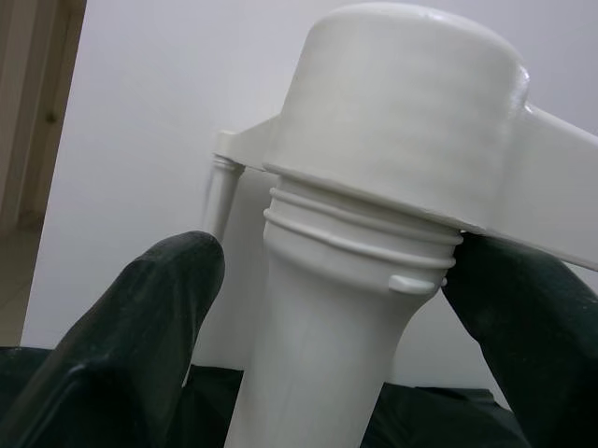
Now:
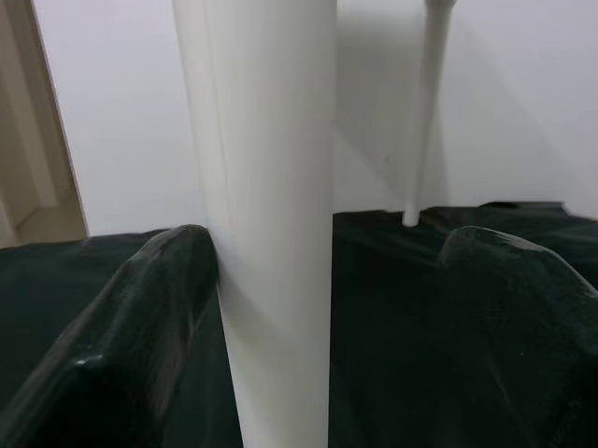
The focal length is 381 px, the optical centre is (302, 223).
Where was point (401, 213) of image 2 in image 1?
hidden
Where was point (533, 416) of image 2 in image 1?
on the gripper
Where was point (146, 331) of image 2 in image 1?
on the gripper
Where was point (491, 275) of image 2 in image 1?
on the gripper
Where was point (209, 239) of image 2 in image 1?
on the gripper
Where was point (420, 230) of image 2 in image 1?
hidden
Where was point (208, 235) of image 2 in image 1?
on the gripper
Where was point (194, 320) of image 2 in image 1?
on the gripper
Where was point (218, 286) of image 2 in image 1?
on the gripper
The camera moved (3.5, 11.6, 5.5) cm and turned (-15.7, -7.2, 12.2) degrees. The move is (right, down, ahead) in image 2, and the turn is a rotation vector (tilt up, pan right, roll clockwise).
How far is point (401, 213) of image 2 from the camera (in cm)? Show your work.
In image 1: hidden, so can't triangulate
Depth ≈ 70.7 cm
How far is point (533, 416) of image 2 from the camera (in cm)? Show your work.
In image 1: it moves with the camera, so can't triangulate
Depth ≈ 6.5 cm
